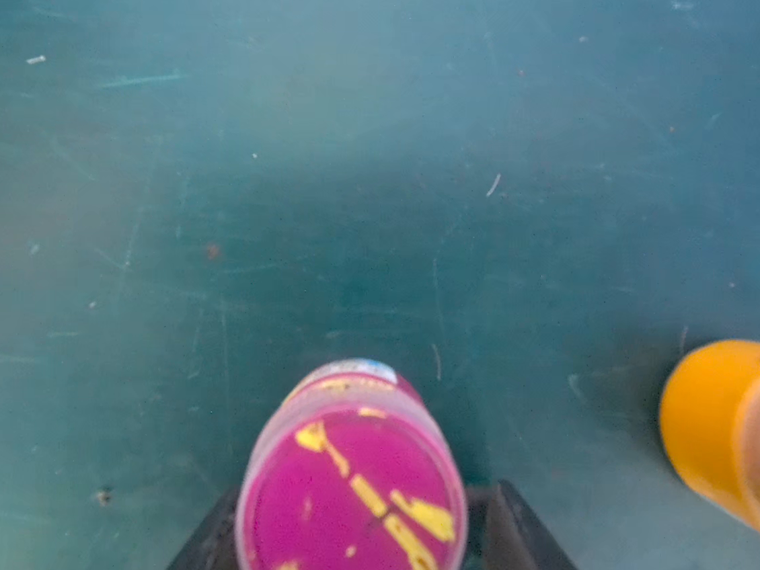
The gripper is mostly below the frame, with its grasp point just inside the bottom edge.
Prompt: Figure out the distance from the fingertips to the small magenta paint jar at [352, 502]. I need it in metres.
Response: 0.044 m

